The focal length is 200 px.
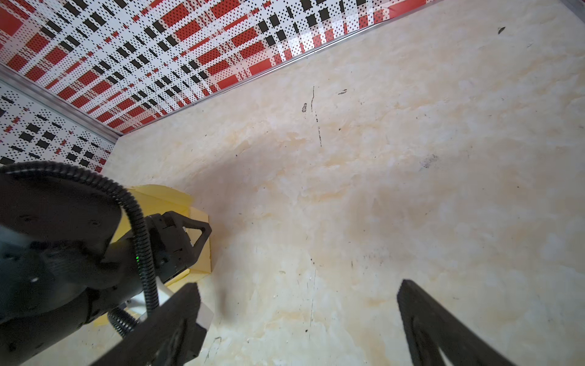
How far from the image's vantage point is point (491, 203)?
0.216 meters

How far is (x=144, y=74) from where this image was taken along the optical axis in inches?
23.44

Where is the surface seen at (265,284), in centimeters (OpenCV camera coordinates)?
(-3.9, 13.3, 28.0)

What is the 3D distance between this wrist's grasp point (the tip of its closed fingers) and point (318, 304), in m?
0.173

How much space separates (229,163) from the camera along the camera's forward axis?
42.3cm

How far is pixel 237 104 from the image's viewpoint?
1.678 ft

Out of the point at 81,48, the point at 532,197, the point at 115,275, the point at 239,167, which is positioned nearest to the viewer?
the point at 115,275

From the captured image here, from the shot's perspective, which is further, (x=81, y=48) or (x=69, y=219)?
(x=81, y=48)

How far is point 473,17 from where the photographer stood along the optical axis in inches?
13.01

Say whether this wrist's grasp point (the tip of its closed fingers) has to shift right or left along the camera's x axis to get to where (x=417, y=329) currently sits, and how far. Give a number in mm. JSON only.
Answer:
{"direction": "right", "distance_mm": 50}

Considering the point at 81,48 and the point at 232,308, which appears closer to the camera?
the point at 232,308

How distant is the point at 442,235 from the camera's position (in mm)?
222

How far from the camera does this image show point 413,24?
0.378m

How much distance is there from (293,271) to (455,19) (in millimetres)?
461

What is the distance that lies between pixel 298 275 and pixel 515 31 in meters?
0.440

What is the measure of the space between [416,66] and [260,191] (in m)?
0.324

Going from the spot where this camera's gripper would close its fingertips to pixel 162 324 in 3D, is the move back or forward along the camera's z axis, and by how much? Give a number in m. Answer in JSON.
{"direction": "back", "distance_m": 0.022}

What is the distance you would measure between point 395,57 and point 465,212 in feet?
0.892

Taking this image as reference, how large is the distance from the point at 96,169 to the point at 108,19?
49.3cm

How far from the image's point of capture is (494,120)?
251 millimetres

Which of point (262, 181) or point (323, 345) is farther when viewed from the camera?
point (262, 181)

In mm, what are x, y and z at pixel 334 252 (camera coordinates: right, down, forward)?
(51, 85, 261)

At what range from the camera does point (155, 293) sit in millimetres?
182

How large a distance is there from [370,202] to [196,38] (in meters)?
0.554

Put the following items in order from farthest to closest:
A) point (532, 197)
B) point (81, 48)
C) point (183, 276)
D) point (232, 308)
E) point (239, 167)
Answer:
point (81, 48), point (239, 167), point (183, 276), point (232, 308), point (532, 197)

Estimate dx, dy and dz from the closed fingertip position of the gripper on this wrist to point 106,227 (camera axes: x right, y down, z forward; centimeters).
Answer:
(-13.2, -2.0, 4.7)

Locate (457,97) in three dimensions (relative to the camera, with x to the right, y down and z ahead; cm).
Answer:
(22.5, -10.6, 28.2)
